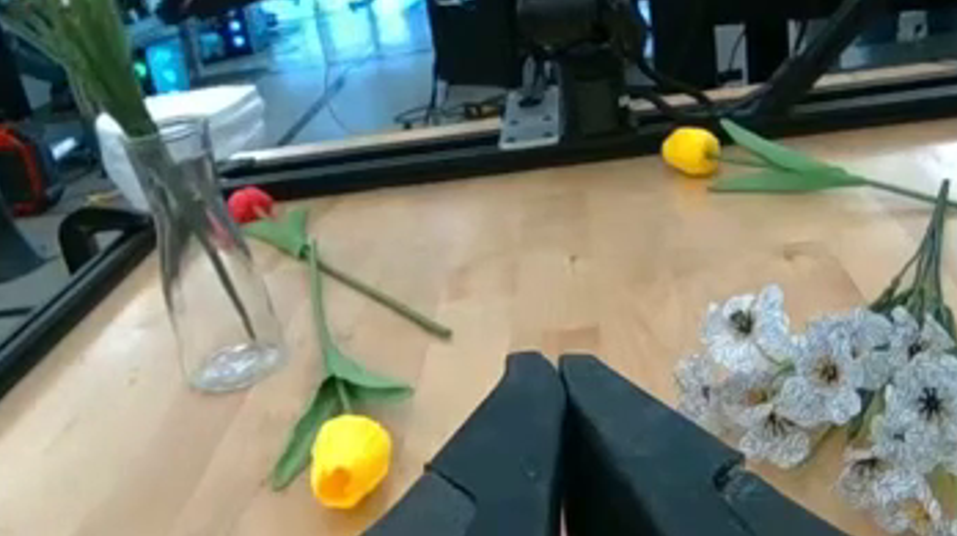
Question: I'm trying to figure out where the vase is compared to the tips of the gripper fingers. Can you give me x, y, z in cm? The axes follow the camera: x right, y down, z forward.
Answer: (-15.8, 0.4, 38.2)

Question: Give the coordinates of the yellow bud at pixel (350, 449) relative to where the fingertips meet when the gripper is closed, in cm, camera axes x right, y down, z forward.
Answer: (-6.4, 6.1, 25.5)

